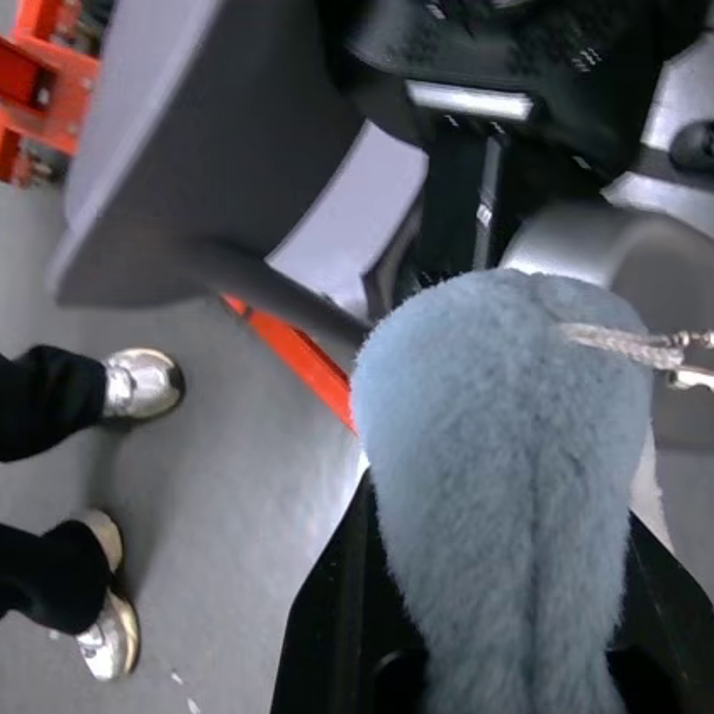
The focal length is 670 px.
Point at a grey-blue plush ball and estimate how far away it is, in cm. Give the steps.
Pixel: (497, 511)
Endpoints: (381, 538), (627, 542)
Size in pixels = √((627 − 381)² + (542 − 538)²) = 246 px
Actual size ≈ 2.5 cm
Depth = focal length × actual size / size in pixels = 670 × 2.5 / 246 = 6.8 cm
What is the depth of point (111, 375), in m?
1.040
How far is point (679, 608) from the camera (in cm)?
6.5
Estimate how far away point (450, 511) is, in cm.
6.6
